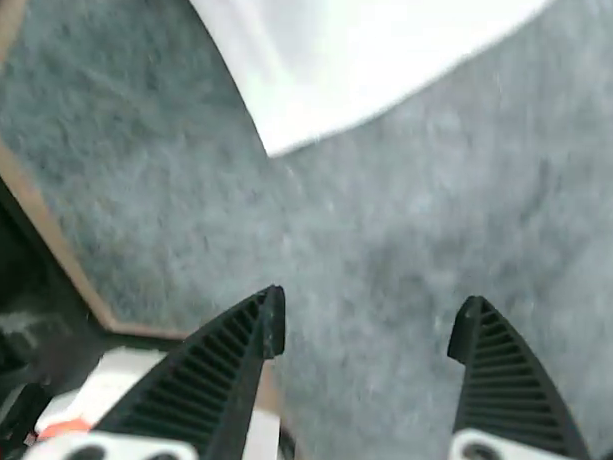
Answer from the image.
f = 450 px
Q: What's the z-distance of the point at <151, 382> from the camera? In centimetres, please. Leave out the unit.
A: 9.2
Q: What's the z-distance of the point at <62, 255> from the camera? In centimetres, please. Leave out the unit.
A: 18.5
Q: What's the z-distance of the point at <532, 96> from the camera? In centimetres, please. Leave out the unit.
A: 15.6
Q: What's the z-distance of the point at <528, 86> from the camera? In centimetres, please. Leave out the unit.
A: 15.4
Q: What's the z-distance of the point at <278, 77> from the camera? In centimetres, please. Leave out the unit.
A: 15.5
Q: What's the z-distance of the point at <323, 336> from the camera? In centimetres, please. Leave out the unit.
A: 19.7
